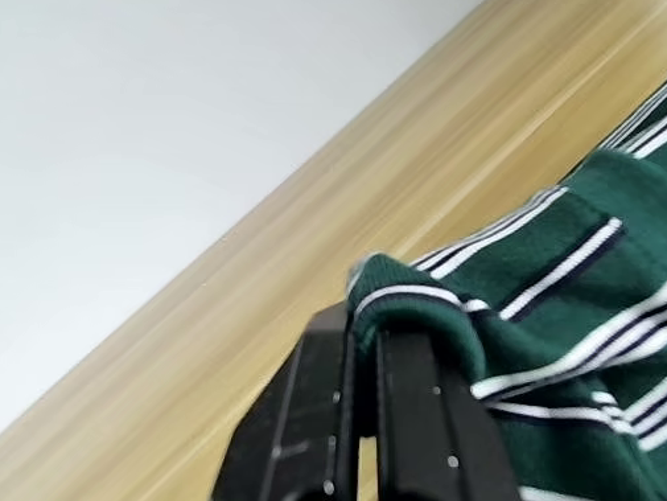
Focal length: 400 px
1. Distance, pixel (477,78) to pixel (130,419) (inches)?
Around 19.9 inches
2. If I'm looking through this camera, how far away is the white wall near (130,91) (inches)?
Around 21.5 inches
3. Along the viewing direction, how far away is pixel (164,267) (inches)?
Around 23.9 inches
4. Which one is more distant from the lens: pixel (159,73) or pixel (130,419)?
Pixel (159,73)
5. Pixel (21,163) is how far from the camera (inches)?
Around 20.6 inches
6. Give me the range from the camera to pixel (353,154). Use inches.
Around 21.8 inches
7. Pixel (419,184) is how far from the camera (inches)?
Around 14.4 inches
